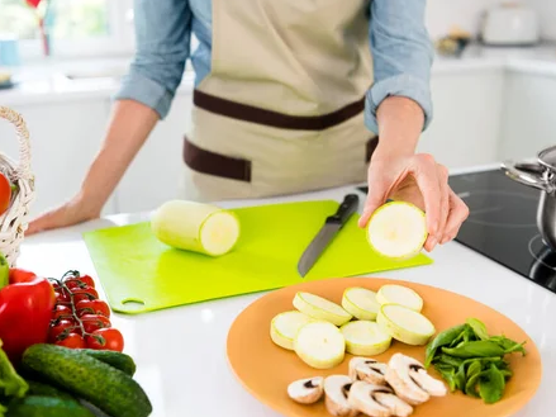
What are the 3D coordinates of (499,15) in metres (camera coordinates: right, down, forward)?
(0.94, -0.82, 3.07)

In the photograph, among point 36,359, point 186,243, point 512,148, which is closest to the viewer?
point 36,359

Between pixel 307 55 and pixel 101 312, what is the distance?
796 millimetres

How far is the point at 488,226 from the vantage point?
1.23 meters

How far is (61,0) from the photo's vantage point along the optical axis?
8.99 ft

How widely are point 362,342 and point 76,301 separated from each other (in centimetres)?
33

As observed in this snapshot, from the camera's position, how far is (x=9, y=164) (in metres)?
0.89

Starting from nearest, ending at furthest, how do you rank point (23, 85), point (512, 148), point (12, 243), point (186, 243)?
point (12, 243) → point (186, 243) → point (23, 85) → point (512, 148)

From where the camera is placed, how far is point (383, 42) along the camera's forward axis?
131 centimetres

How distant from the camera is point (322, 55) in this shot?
1.45m

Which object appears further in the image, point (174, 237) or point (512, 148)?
point (512, 148)

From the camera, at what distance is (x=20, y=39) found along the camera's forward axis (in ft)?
8.99

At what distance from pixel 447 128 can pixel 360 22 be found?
4.76 feet

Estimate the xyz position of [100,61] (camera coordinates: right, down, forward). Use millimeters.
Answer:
(-700, -580, 2772)

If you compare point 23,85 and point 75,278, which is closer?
point 75,278

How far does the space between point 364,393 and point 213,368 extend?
20cm

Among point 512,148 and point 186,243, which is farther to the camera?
point 512,148

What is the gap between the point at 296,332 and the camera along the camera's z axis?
2.56 ft

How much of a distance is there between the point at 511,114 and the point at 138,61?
1856 mm

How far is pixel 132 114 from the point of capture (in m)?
1.37

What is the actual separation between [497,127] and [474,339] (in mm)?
2295

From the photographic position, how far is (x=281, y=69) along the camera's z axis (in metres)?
1.42

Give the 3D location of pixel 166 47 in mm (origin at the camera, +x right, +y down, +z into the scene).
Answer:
(-227, -328, 1438)
